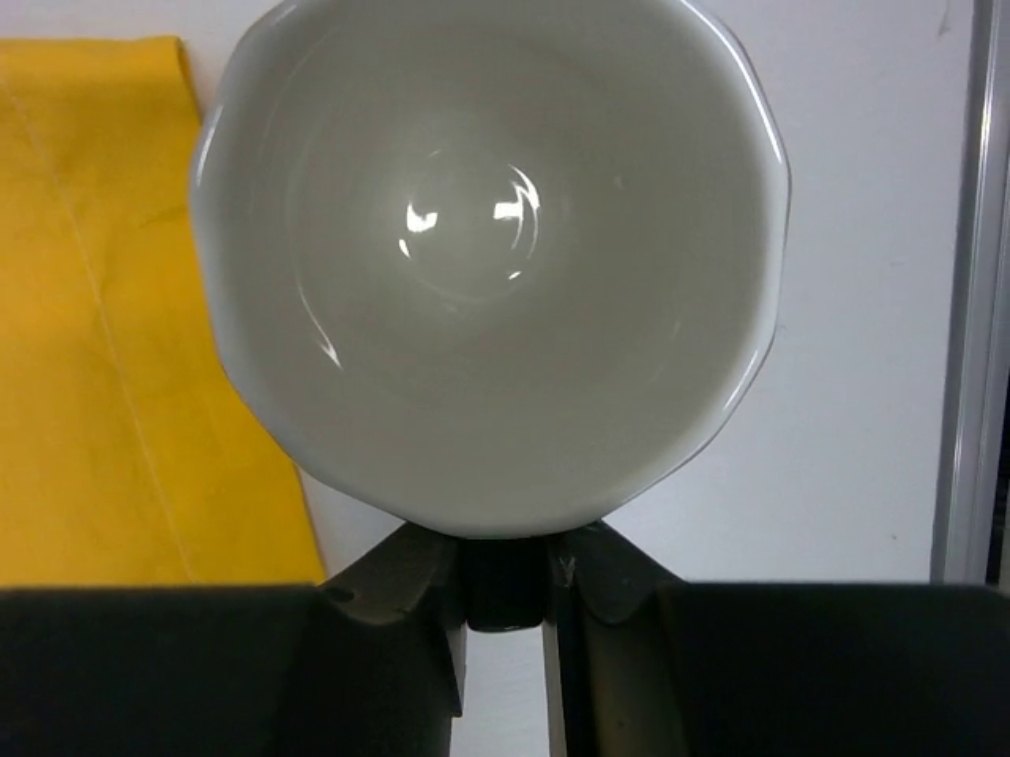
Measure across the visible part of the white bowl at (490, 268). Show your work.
Actual span ~ 8.3 cm
Edges: (202, 268), (780, 268)
Span in the image = 780 - 202 = 578 px
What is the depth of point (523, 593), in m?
0.109
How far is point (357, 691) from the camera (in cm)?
5.0
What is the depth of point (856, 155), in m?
0.194
